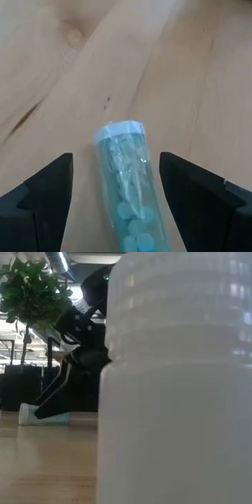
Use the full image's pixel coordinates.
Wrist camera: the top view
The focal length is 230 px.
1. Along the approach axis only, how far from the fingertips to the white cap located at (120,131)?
1.3 centimetres ahead.
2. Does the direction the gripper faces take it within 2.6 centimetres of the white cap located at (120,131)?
yep
